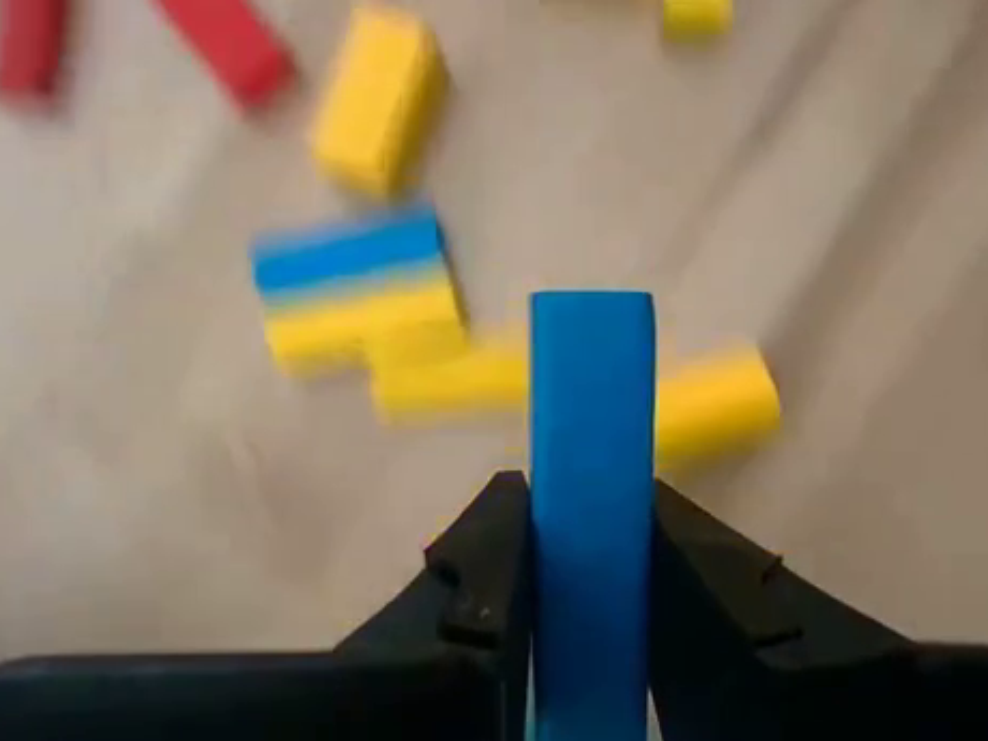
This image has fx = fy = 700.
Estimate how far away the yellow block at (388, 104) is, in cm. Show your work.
Actual span ≈ 3.8 cm
Edges: (332, 85), (430, 118)
Apparent span = sqrt((430 - 332)^2 + (118 - 85)^2) = 103 px
Distance = focal length * actual span / apparent span = 700 * 3.8 / 103 = 25.8 cm
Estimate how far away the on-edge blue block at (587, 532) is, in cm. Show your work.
Actual span ≈ 1.4 cm
Edges: (535, 532), (649, 532)
Apparent span = 649 - 535 = 114 px
Distance = focal length * actual span / apparent span = 700 * 1.4 / 114 = 8.6 cm
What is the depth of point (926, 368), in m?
0.256
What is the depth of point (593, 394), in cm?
8.2
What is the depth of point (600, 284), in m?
0.271
